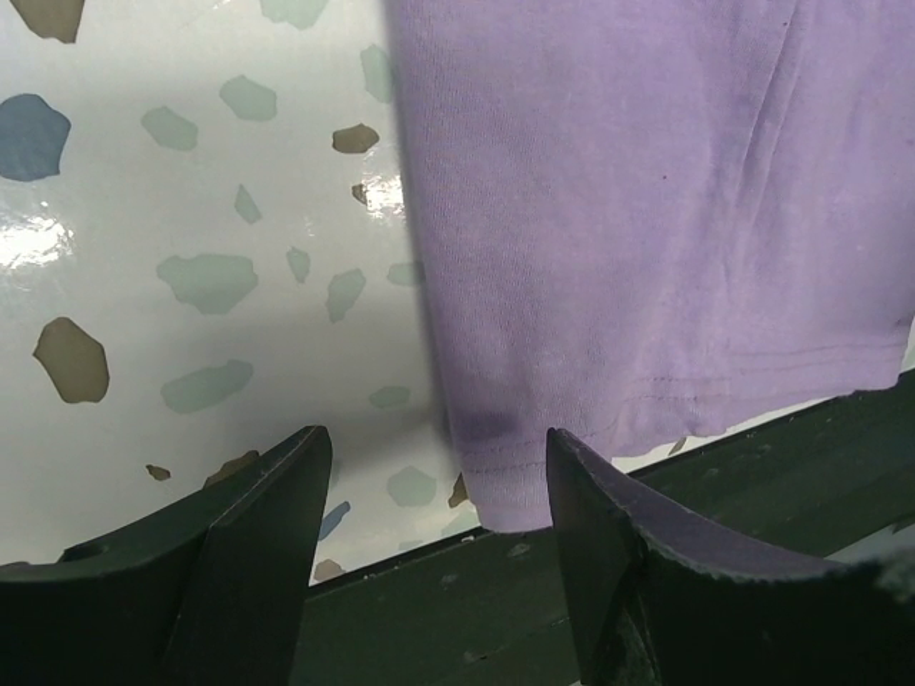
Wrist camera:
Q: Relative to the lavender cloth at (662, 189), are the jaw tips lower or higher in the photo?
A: Lower.
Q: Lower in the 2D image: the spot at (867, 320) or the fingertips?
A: The fingertips.
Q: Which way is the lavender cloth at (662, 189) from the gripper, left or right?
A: Right.
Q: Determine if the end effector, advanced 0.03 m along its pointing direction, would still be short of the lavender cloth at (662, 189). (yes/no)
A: Yes.
